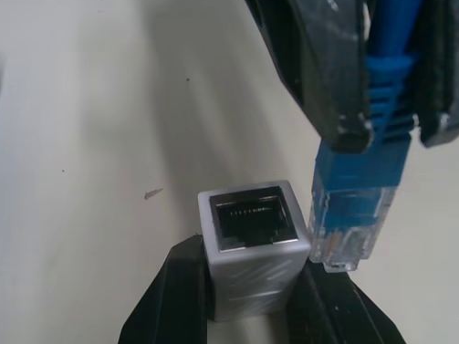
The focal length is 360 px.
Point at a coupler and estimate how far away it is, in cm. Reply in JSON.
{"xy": [251, 249], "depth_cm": 7.3}
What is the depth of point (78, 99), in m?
0.152
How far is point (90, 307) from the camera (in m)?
0.098
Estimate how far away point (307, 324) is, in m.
0.073
